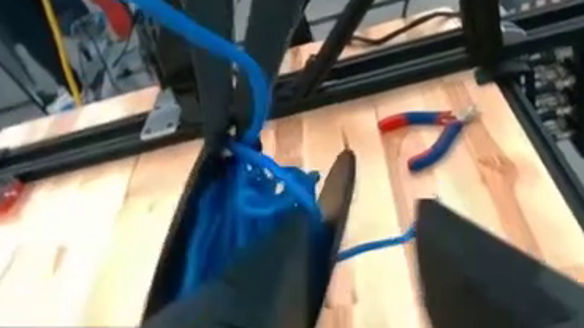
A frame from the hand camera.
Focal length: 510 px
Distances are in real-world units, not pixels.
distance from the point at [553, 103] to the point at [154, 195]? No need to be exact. 0.52 meters.
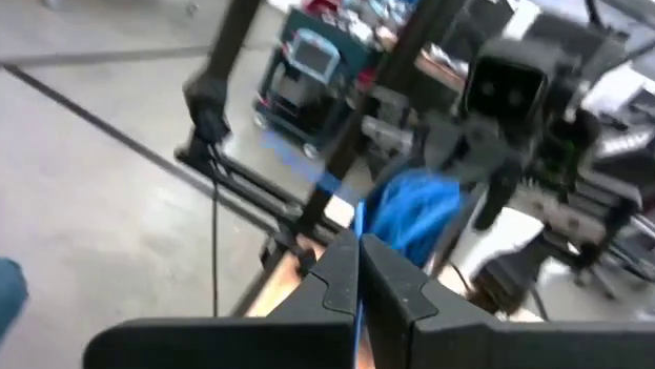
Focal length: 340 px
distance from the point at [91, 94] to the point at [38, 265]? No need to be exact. 1.27 meters.
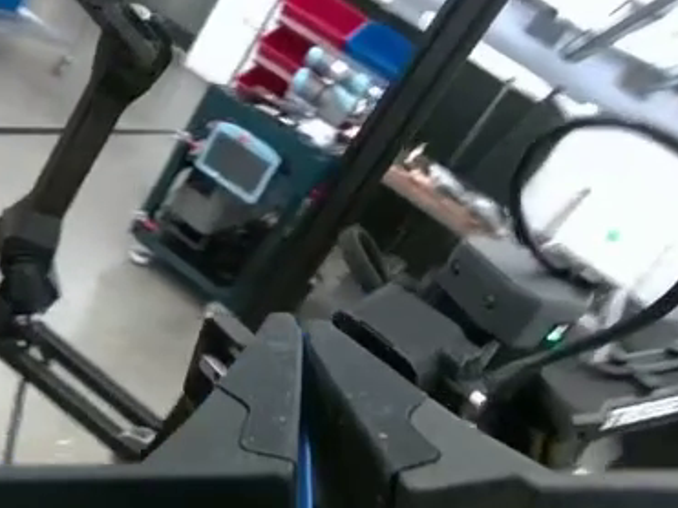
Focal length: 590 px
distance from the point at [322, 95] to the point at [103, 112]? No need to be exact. 1.87 meters.
